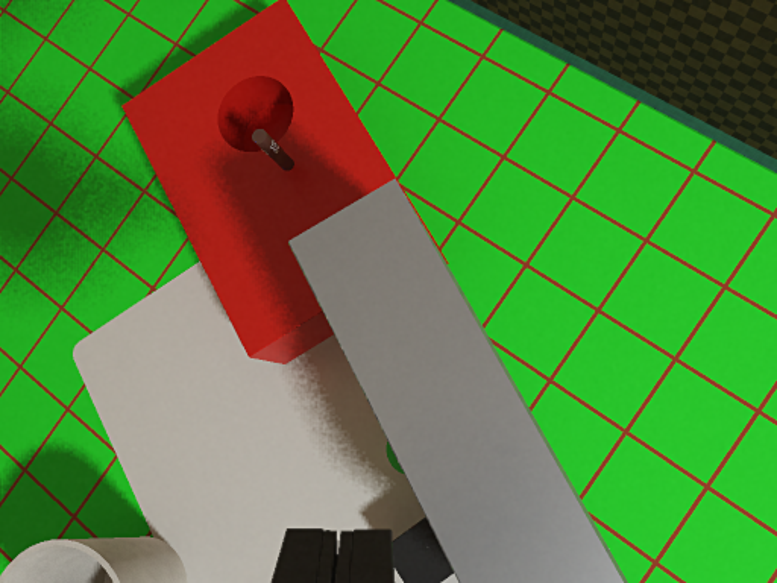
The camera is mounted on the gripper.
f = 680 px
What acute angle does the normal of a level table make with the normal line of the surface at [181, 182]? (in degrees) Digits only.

0

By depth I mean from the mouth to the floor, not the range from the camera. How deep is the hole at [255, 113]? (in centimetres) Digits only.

4

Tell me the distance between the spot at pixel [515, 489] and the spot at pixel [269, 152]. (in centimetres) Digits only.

21

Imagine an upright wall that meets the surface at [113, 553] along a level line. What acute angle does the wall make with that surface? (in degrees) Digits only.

8

